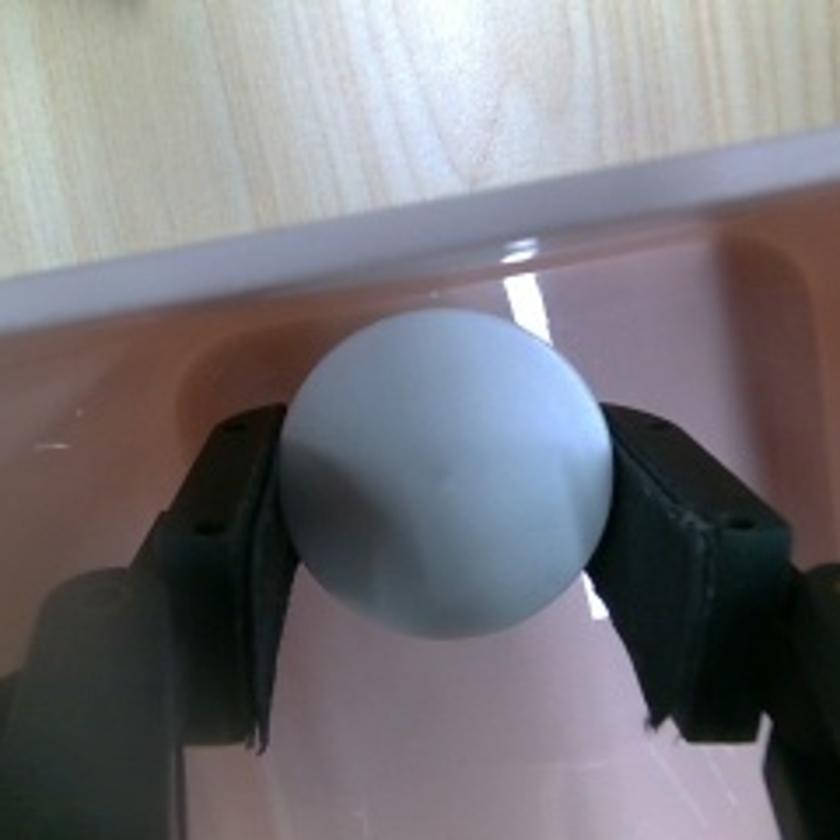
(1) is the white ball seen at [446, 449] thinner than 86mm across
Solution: Yes
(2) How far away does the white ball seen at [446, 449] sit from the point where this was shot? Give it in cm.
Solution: 8.8cm
